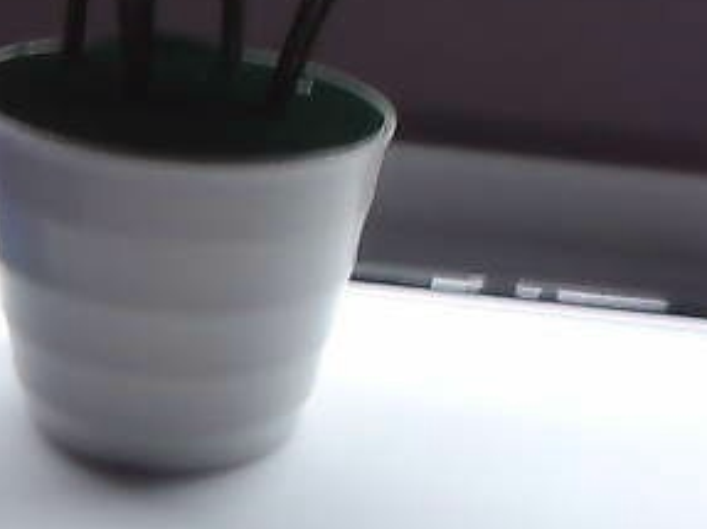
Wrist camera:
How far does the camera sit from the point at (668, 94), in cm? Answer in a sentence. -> The camera is 70.2 cm from the point at (668, 94).
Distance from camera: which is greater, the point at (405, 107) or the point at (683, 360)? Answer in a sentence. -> The point at (405, 107) sits farther back.
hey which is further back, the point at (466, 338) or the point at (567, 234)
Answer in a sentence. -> The point at (567, 234) sits farther back.
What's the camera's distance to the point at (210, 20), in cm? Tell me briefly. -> 68.3 cm, roughly.
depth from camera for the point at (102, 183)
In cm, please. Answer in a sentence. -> It's 35.1 cm away.
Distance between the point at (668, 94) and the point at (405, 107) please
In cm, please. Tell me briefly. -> Around 16.2 cm.
